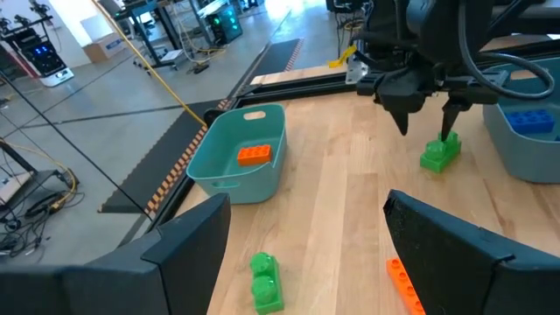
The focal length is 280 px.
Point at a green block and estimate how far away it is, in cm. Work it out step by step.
Location: (267, 287)
Endpoints: (252, 285), (279, 281)
Apparent span = sqrt((279 - 252)^2 + (285 - 281)^2) = 27 px
Physical span: about 3.2 cm
Depth = focal length * physical span / apparent span = 280 * 3.2 / 27 = 33.2 cm
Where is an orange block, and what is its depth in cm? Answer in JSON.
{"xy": [403, 289], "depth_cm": 29.6}
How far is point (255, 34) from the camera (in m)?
4.73
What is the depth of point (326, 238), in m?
0.39
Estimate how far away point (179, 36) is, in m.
4.76
